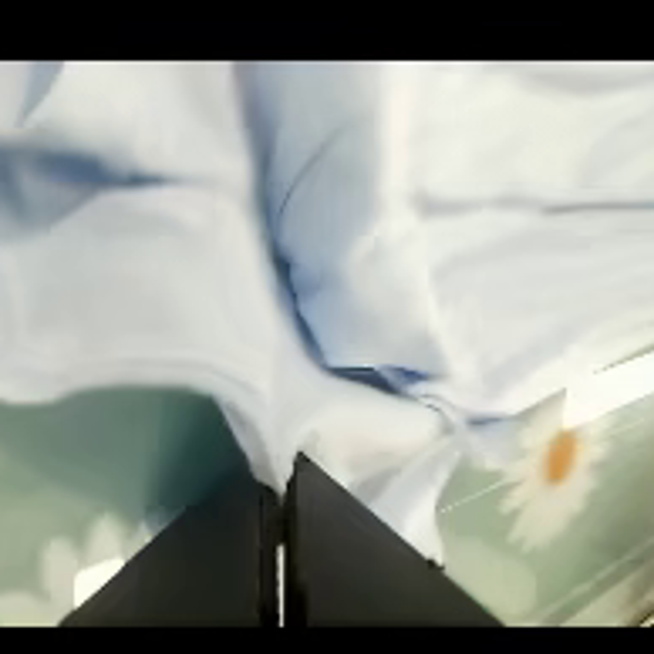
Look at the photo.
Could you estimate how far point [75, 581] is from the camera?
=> Seen from the camera, point [75, 581] lies at a depth of 27.7 cm.
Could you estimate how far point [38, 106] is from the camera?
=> Seen from the camera, point [38, 106] lies at a depth of 22.8 cm.
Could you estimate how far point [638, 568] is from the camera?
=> Seen from the camera, point [638, 568] lies at a depth of 63.0 cm.
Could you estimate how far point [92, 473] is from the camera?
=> Seen from the camera, point [92, 473] lies at a depth of 27.4 cm.
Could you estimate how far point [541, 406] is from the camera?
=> Seen from the camera, point [541, 406] lies at a depth of 46.9 cm.
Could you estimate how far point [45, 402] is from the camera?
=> Seen from the camera, point [45, 402] lies at a depth of 25.5 cm.
